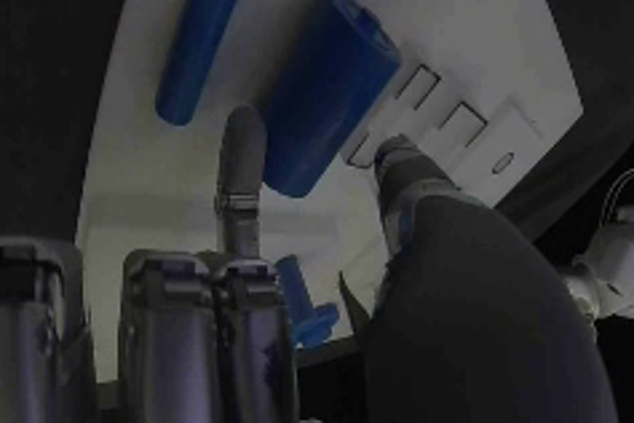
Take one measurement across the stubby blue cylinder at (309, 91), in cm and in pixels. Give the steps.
True size ≈ 3.1 cm
Edge pixels: (282, 73), (357, 123)
Size in pixels = √((357 - 282)² + (123 - 73)²) = 90 px
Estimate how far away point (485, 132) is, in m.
0.229
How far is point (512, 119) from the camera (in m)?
0.228
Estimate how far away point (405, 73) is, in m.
0.162
